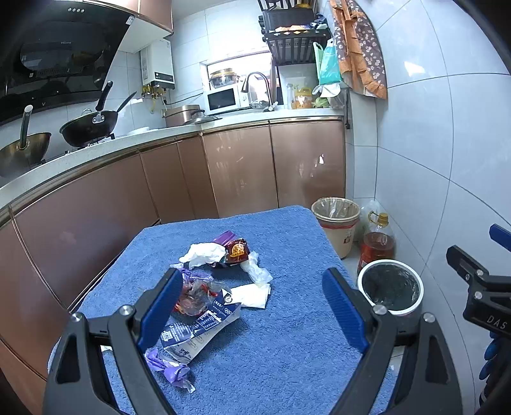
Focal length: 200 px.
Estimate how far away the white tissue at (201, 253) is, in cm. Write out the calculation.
Physical size ≈ 4.5 cm
Edge pixels: (199, 243), (204, 263)
Size in pixels = √((204 - 199)² + (263 - 243)²) = 21 px
Distance from the camera = focal length · physical size / size in pixels = 200 · 4.5 / 21 = 42.9 cm
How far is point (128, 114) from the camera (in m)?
1.134
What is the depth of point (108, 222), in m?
0.529
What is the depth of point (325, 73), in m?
0.745
